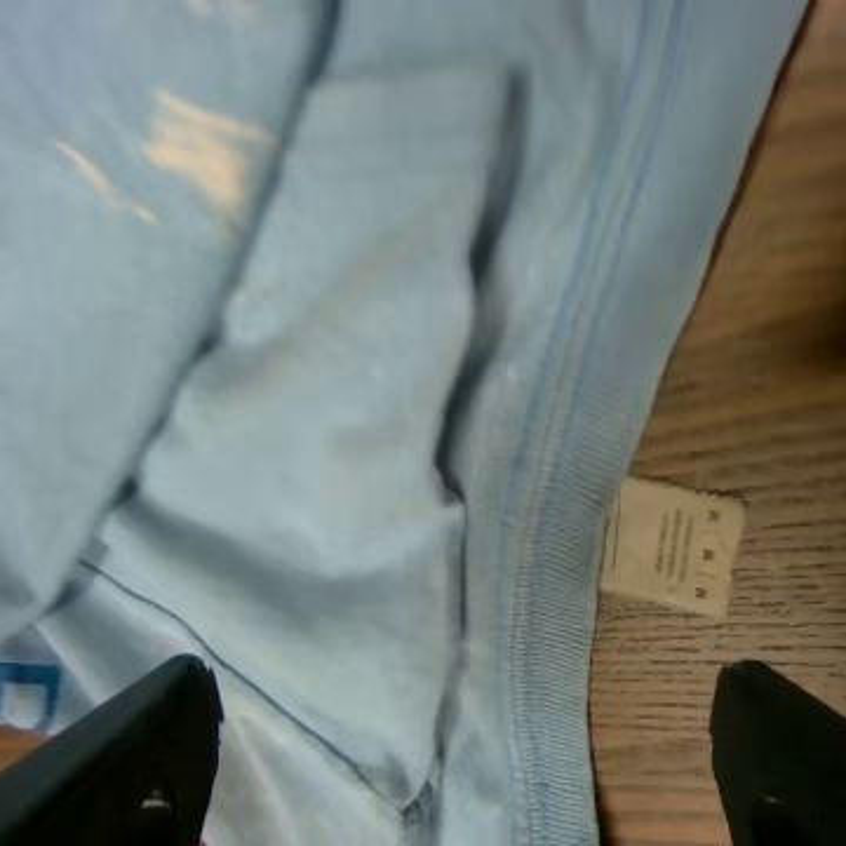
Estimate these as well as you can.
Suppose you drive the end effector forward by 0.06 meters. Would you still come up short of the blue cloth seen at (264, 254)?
Yes
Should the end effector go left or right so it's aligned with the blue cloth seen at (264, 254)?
Left
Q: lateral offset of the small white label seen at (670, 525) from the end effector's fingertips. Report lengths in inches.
1.6 inches to the right
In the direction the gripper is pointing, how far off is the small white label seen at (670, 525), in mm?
54 millimeters
